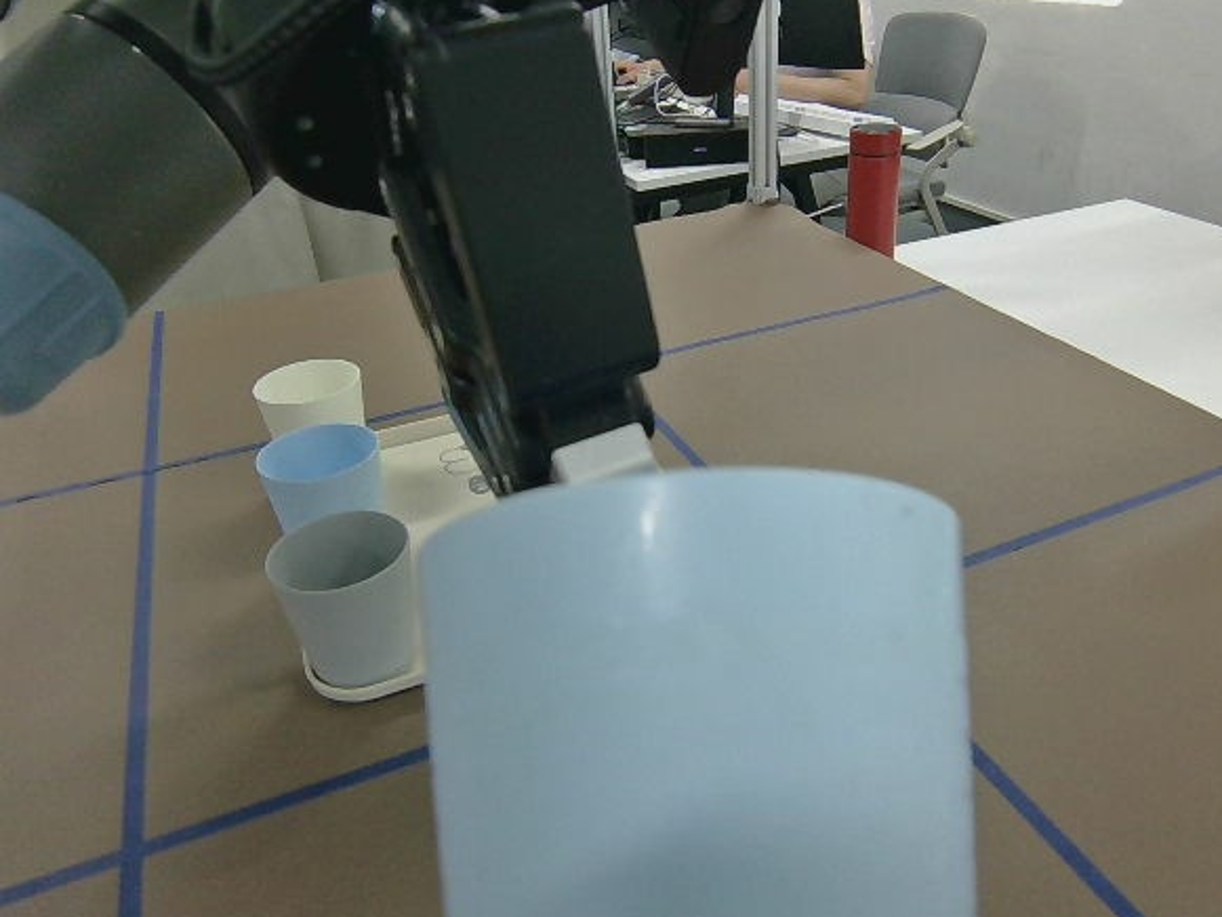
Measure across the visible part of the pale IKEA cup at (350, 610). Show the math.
True span ≈ 9.7 cm
Endpoints: (328, 519), (369, 684)
Span in the image = √((369 − 328)² + (684 − 519)²) = 170 px
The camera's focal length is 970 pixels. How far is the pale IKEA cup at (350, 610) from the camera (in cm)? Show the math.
Distance from the camera = focal length × true span / span in the image = 970 × 9.7 / 170 = 55.3 cm
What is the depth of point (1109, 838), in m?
0.449
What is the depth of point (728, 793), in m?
0.139
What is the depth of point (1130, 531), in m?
0.656
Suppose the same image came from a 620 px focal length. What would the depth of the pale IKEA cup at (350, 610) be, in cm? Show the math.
Distance from the camera = focal length × true span / span in the image = 620 × 9.7 / 170 = 35.4 cm
